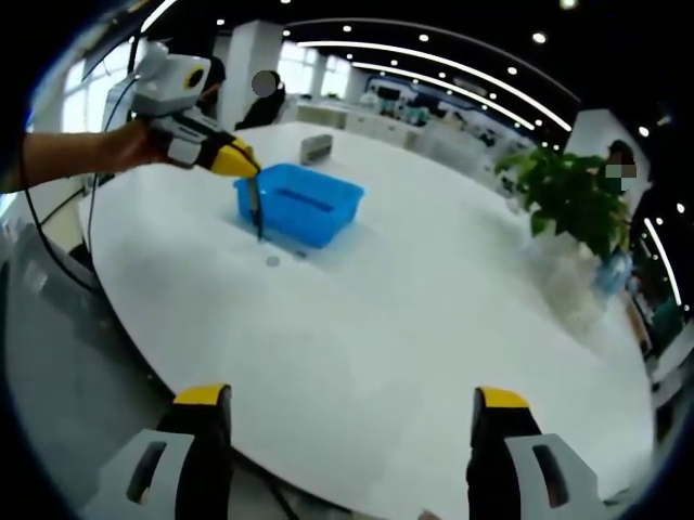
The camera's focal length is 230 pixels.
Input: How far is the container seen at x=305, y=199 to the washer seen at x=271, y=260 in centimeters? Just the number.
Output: 15.8
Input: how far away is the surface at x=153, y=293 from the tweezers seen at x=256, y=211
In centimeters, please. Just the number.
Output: 15.7
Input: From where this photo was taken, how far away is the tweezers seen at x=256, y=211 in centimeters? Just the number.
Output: 24.0
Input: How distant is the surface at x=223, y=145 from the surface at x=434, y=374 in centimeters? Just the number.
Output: 30.6
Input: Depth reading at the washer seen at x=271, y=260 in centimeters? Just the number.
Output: 26.5
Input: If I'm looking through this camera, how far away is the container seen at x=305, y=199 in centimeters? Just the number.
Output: 37.5
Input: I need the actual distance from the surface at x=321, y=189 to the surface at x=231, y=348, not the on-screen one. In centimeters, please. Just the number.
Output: 28.4
